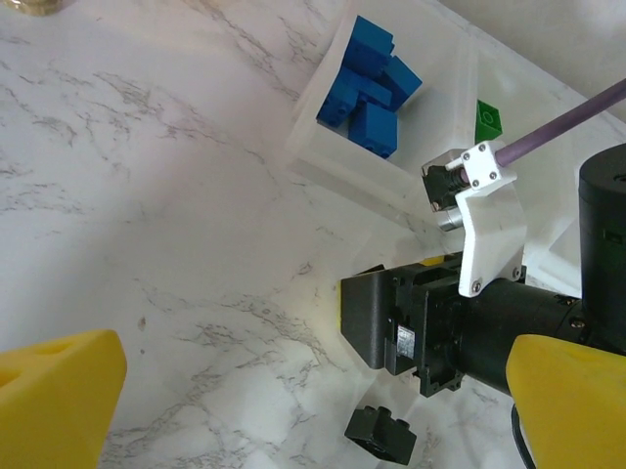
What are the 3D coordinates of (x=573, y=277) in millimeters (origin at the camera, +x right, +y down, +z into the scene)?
(252, 43, 365)

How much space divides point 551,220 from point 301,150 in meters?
0.227

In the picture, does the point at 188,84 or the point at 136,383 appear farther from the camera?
the point at 188,84

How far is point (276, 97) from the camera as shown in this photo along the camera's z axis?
1.090ft

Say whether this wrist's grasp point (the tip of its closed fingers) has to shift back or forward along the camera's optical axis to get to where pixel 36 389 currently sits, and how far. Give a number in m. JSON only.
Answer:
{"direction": "back", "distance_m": 0.028}

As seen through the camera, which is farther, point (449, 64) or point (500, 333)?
point (449, 64)

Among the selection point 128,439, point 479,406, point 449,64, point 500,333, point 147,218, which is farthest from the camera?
point 449,64

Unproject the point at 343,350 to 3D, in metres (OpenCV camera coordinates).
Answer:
(0.023, 0.086, 0.279)

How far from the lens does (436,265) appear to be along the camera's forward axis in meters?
0.215

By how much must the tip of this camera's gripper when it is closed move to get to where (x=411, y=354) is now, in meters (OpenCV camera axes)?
(0.050, 0.032, 0.100)

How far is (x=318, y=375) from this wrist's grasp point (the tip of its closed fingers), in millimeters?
182

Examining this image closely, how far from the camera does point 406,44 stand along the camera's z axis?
36.1 cm

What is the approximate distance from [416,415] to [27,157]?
0.316 m

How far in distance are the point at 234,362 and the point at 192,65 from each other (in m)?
0.231

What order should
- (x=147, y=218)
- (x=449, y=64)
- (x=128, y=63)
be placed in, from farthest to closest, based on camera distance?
1. (x=449, y=64)
2. (x=128, y=63)
3. (x=147, y=218)

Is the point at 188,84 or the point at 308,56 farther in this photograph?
the point at 308,56

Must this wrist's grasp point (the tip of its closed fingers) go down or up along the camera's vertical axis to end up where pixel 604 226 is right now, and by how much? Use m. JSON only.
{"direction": "up", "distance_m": 0.032}

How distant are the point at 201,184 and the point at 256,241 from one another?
0.187 ft

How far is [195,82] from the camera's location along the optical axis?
0.302 meters

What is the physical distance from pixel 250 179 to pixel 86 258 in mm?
124

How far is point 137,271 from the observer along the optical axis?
0.236 meters

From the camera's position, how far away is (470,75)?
33.3 cm

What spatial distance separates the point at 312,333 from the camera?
0.272 metres

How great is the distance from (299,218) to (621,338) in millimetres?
211

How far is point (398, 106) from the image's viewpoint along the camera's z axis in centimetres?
37.4

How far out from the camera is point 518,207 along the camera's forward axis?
0.657ft

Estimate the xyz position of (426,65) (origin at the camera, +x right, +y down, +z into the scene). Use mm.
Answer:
(113, -164, 373)
